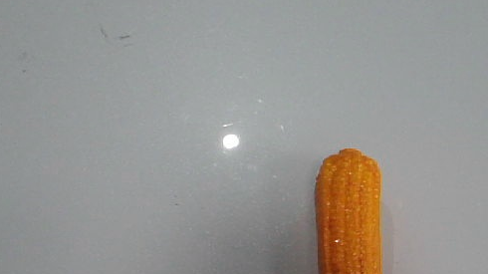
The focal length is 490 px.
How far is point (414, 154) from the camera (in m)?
0.380
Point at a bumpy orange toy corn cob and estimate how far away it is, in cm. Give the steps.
Position in the image: (349, 255)
Edge pixels: (317, 252), (381, 252)
Size in the image = 381 - 317 = 64 px
True size ≈ 4.1 cm
Distance from the camera = focal length * true size / size in the image = 490 * 4.1 / 64 = 31.4 cm
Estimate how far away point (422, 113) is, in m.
0.394
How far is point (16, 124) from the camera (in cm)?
41.8
